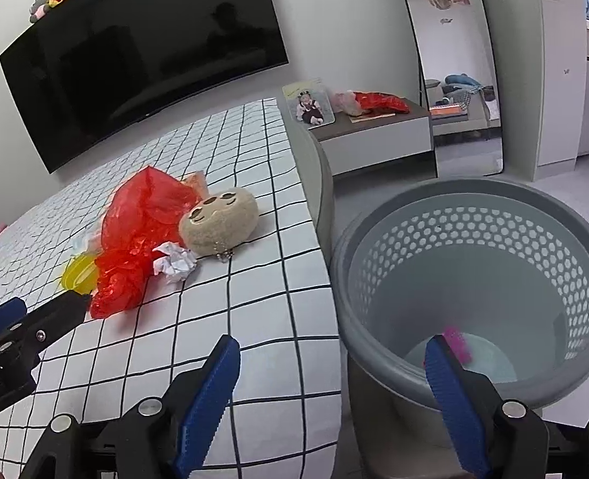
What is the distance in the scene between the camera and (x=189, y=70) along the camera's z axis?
1328 mm

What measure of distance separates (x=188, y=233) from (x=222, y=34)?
53.44 inches

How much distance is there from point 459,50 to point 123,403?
5.666ft

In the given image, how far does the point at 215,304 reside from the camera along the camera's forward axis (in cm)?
25.1

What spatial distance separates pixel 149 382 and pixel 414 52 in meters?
1.719

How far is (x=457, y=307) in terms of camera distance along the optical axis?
0.417 meters

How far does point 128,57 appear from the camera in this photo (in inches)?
48.15

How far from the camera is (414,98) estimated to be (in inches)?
60.37

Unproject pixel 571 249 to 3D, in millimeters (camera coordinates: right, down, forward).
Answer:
(277, 4, 245)

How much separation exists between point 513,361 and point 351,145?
4.067ft

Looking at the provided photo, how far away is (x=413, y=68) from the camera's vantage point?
4.698 feet

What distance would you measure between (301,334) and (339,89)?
153.5 centimetres

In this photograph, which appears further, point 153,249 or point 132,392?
point 153,249

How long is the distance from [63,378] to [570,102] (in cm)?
198.7

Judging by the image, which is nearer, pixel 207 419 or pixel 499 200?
pixel 207 419

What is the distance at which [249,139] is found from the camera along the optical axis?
537mm

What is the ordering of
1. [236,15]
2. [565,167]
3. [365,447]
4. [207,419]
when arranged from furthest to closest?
[565,167] > [236,15] > [365,447] > [207,419]

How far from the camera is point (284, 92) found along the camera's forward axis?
146.9 centimetres

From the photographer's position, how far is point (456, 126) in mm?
1434

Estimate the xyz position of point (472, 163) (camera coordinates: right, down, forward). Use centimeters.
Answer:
(91.2, -41.4, 150.5)

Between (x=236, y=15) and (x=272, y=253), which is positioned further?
(x=236, y=15)

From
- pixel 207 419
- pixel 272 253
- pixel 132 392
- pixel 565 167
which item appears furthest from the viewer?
pixel 565 167

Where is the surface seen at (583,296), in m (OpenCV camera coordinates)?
(0.271, 0.049, 0.217)
